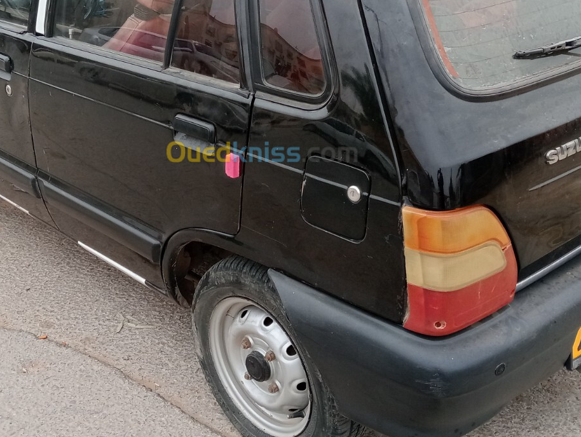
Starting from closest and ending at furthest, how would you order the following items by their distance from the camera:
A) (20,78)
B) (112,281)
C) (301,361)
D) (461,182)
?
1. (461,182)
2. (301,361)
3. (20,78)
4. (112,281)

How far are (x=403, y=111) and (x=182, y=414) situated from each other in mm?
1417

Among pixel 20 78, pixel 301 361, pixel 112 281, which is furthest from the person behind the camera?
pixel 112 281

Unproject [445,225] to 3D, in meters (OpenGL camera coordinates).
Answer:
(0.35, -0.02, -1.78)

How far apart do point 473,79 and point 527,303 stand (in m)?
0.58

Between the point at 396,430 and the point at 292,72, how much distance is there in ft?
3.08

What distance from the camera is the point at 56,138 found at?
2.79 m

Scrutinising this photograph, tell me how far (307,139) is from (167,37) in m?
0.66

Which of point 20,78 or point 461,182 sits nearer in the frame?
point 461,182

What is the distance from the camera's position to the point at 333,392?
2.09 meters

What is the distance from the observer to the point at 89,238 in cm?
291

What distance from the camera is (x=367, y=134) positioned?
1.82 meters

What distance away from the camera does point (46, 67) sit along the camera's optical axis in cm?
270

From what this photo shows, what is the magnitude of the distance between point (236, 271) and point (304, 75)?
0.64 meters

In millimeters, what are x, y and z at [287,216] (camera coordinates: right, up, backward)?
(-9, 7, -2033)

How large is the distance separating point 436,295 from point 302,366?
0.61m

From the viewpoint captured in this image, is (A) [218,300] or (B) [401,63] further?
(A) [218,300]

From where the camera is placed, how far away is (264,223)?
2.11 metres

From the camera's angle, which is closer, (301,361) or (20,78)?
(301,361)

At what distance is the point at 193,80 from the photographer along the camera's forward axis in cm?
222

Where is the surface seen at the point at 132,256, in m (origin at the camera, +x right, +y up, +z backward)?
(-0.55, -0.13, -2.72)

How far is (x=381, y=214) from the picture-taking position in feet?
6.02

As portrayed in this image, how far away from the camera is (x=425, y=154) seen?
1748 millimetres
